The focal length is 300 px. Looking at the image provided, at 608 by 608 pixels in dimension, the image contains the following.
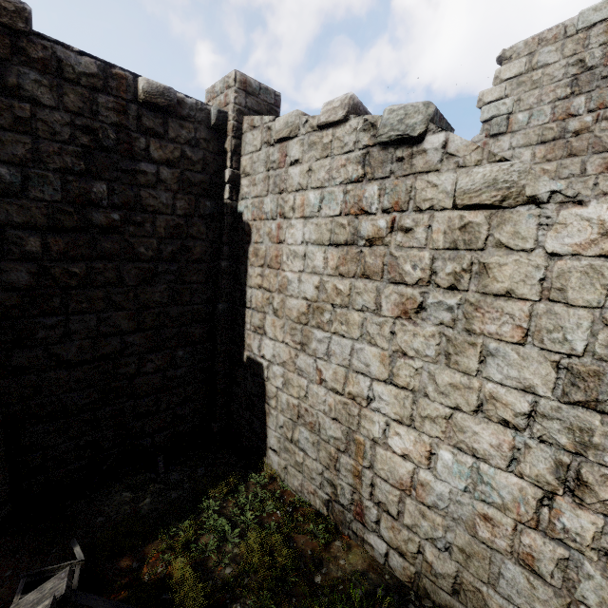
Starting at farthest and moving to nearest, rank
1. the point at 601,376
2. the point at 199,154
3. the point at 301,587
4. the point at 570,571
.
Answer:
the point at 199,154 > the point at 301,587 > the point at 570,571 > the point at 601,376

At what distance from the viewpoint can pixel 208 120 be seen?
21.2 ft

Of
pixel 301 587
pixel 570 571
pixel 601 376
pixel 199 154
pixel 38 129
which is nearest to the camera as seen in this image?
pixel 601 376

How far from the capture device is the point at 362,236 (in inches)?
178

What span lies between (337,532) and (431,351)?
11.8 ft

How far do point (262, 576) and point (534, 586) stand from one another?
10.5 feet

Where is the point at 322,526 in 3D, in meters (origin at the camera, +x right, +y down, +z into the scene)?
(0.31, 3.75, 5.11)

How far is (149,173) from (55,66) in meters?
1.87

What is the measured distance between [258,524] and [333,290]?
4.19 meters

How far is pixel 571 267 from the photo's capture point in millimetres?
2910

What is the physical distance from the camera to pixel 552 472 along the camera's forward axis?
3068 millimetres

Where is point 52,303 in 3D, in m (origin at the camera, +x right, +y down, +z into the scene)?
(-4.26, -0.01, 5.16)

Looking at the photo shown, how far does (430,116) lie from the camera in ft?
12.3

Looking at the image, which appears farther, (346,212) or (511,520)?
(346,212)

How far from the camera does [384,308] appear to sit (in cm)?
431

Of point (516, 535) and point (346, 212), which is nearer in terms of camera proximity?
point (516, 535)

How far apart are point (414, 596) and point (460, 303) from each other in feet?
13.0

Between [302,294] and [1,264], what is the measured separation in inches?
185

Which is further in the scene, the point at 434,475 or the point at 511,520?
the point at 434,475

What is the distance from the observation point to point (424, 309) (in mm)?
3912

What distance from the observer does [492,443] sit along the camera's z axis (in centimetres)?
343

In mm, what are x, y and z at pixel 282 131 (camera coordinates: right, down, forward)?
(-400, -3226, 5688)

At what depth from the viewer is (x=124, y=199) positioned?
18.6ft
